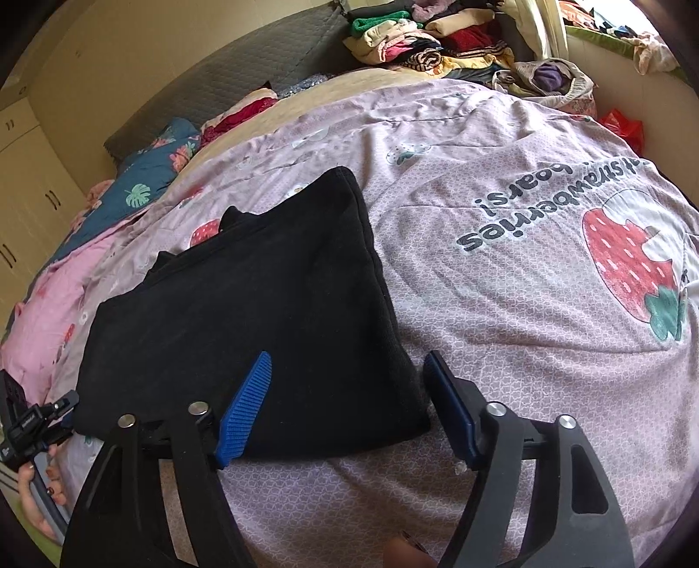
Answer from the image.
Measured from the camera, the spot at pixel (x=208, y=253) is 24.5 cm away.
By my estimate, the spot at pixel (x=316, y=75) is 132.8 cm from the camera.
distance from the spot at pixel (x=427, y=242) to the spot at pixel (x=316, y=75) is roughly 176.8 cm
Comparing how far the spot at pixel (x=235, y=141) and the spot at pixel (x=187, y=90) are from the camera, the nearer is the spot at pixel (x=235, y=141).
